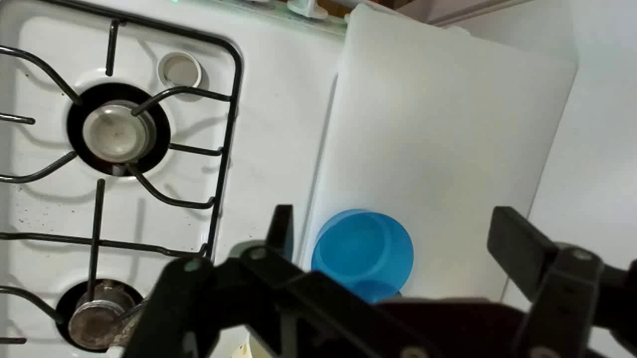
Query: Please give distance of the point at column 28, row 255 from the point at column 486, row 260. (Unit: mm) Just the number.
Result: 561
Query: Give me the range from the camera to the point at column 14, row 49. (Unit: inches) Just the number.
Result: 13.7
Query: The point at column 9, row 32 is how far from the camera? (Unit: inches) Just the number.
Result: 13.9
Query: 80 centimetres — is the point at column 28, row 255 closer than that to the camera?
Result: Yes.
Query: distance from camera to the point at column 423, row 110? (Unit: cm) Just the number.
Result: 43.1
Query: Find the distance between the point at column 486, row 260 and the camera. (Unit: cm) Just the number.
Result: 49.7
